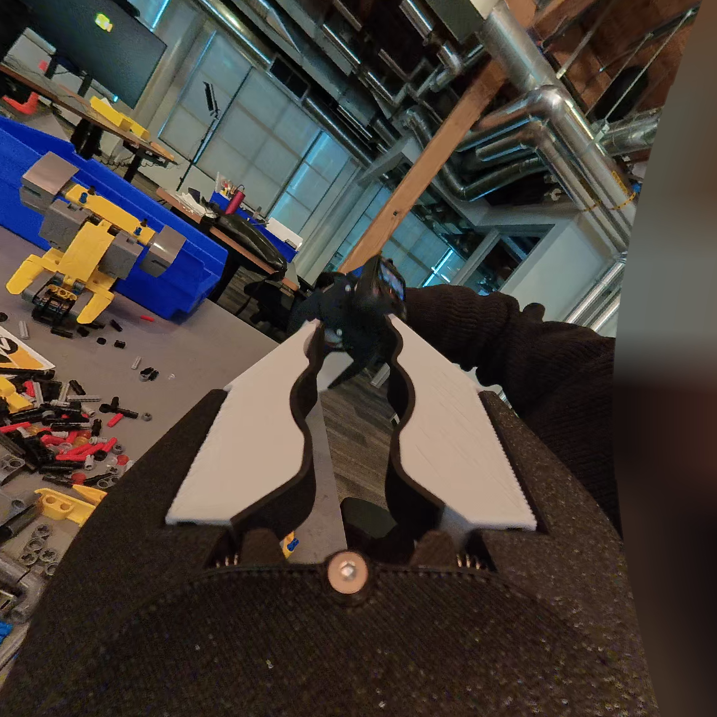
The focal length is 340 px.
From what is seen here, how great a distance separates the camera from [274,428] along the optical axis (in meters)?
0.08

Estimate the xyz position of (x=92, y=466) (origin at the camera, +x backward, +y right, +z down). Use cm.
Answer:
(-22.4, -17.9, 7.3)

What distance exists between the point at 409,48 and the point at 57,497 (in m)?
4.68

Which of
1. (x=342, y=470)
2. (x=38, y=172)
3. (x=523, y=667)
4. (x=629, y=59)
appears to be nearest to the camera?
(x=523, y=667)

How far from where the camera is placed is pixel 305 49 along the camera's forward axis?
14.007ft

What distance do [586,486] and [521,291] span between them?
10.348ft

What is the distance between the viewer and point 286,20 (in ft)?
13.43

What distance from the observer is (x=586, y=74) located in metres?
2.75

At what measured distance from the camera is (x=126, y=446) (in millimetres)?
261

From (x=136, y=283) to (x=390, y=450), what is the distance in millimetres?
497

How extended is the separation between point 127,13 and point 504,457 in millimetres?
6398

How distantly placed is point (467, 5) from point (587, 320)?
242.3cm

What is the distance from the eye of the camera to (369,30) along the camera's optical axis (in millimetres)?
3600

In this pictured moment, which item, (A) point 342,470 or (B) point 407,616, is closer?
(B) point 407,616

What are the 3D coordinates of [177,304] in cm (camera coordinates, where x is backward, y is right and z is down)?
(-46.9, -25.4, -7.5)

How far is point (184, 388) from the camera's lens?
0.37 meters

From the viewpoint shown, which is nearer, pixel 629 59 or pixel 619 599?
pixel 619 599

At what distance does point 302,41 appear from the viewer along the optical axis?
422.8cm

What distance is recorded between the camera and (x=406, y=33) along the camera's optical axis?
10.927 feet

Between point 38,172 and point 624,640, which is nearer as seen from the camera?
point 624,640

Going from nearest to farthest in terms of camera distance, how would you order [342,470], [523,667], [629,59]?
[523,667] → [342,470] → [629,59]

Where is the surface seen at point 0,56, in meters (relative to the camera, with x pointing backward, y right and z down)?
(-1.418, -1.530, -1.287)

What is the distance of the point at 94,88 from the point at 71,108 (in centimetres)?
330.1
